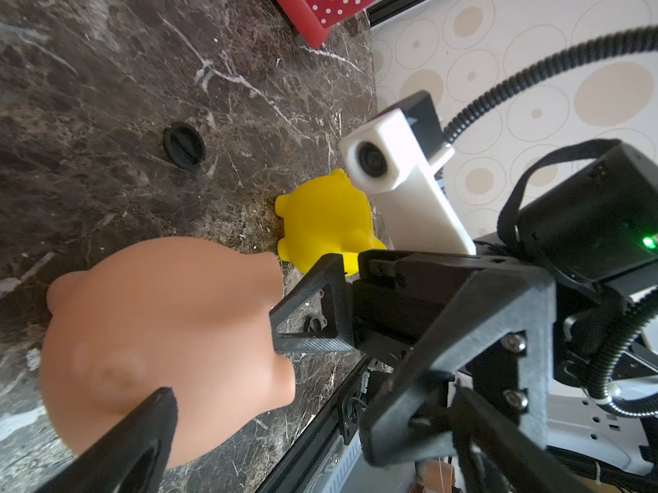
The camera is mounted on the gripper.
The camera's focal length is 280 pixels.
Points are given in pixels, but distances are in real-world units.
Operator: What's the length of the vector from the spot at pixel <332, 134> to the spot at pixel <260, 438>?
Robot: Approx. 417 millimetres.
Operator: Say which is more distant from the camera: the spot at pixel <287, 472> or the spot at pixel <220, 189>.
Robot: The spot at pixel <287, 472>.
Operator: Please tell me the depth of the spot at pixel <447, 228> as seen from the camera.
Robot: Approx. 152 millimetres.
